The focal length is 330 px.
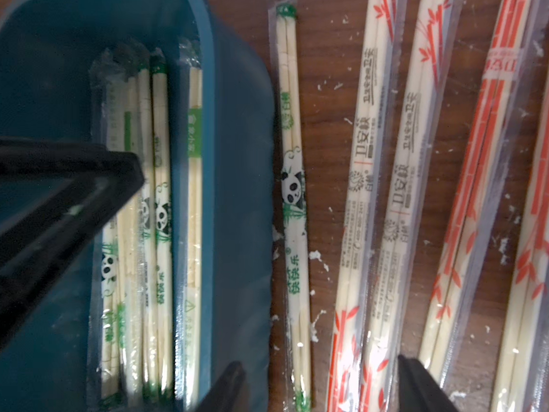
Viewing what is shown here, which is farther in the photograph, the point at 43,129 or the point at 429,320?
the point at 43,129

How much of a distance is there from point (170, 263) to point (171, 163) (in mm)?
61

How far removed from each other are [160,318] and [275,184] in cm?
11.2

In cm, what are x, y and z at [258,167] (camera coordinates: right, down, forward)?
(-0.7, -1.8, 16.4)

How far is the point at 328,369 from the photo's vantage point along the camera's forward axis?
0.177 meters

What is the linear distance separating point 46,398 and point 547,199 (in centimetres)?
29.2

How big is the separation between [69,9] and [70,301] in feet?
0.553

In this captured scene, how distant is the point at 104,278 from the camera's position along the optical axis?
0.778 ft

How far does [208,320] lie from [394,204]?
3.79 inches

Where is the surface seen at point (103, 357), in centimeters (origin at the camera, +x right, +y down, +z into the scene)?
(-11.5, 9.6, 23.8)

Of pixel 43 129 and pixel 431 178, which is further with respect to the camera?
pixel 43 129

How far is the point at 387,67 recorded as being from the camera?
0.156 metres

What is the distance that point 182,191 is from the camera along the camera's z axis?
0.707 ft

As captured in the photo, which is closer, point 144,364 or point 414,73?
point 414,73

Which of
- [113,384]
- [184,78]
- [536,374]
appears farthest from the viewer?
[113,384]

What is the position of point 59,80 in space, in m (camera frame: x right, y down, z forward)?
(-0.135, -0.075, 0.220)

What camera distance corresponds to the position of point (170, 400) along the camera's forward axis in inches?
8.61

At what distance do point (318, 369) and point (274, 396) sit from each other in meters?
0.032

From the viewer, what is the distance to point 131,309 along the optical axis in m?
0.225

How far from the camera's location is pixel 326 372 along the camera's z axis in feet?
0.582

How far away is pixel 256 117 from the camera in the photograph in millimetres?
160

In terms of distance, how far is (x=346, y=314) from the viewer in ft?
0.546

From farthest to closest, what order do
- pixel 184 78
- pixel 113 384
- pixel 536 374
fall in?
1. pixel 113 384
2. pixel 184 78
3. pixel 536 374
